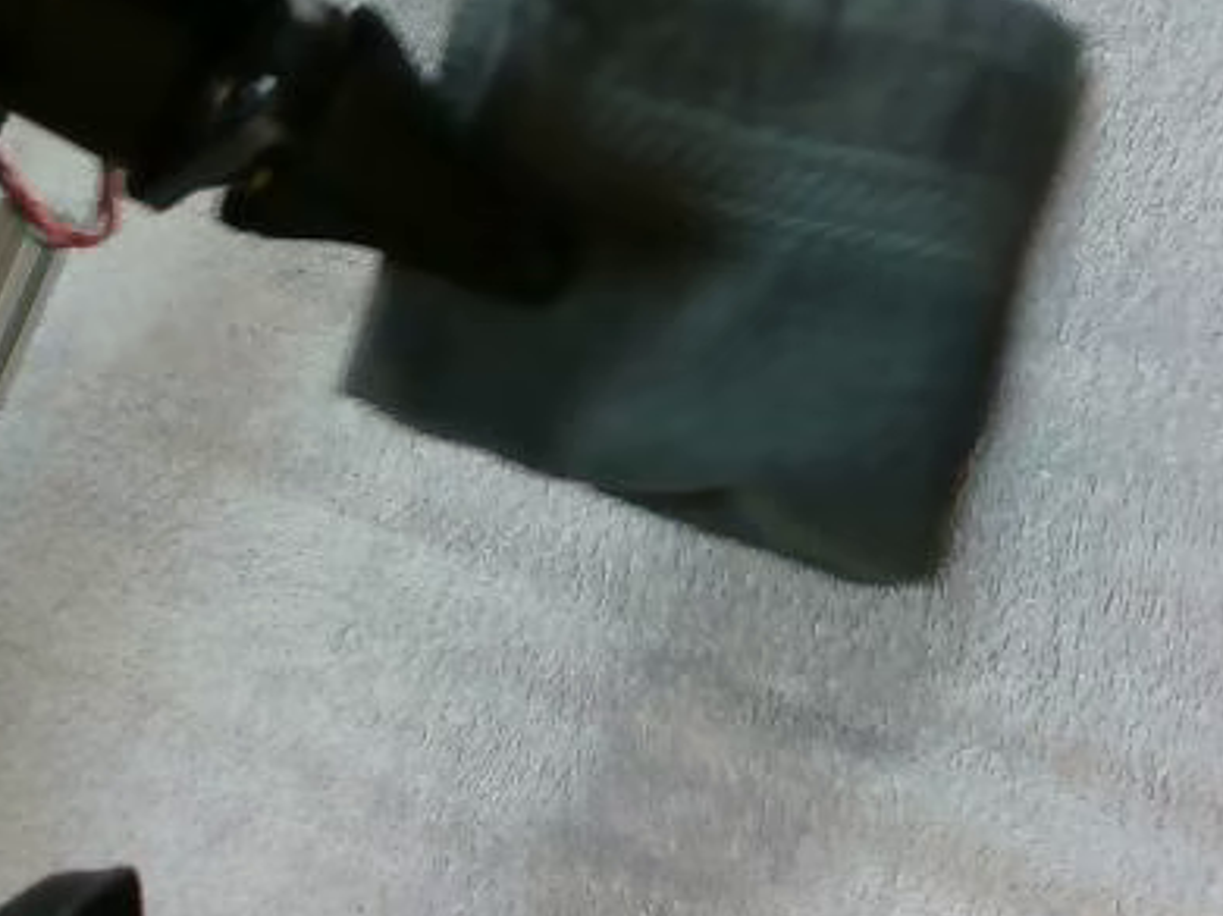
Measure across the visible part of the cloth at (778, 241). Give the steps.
Physical span ≈ 12.8 cm
Edge pixels: (509, 164), (1006, 307)
Span in pixels = sqrt((1006 - 509)^2 + (307 - 164)^2) = 517 px
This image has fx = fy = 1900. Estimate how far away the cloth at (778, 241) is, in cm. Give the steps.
Distance from the camera = focal length * physical span / span in pixels = 1900 * 12.8 / 517 = 47.0 cm
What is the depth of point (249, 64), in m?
0.39
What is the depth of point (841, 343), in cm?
47.7
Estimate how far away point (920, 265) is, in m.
0.48
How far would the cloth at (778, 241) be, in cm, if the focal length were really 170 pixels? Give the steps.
Distance from the camera = focal length * physical span / span in pixels = 170 * 12.8 / 517 = 4.2 cm
